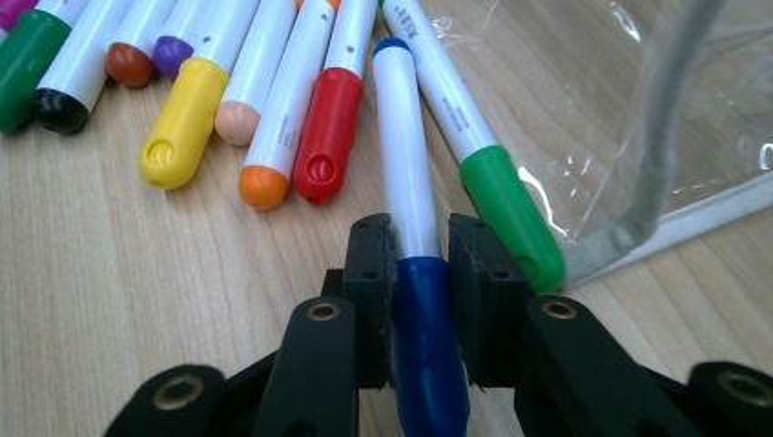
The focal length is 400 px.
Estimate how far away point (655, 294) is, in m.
0.127
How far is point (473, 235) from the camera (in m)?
0.086
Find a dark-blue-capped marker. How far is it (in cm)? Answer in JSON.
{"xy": [432, 401], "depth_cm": 7.9}
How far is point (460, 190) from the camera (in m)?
0.140
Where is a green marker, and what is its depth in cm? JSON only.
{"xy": [507, 212], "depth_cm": 12.1}
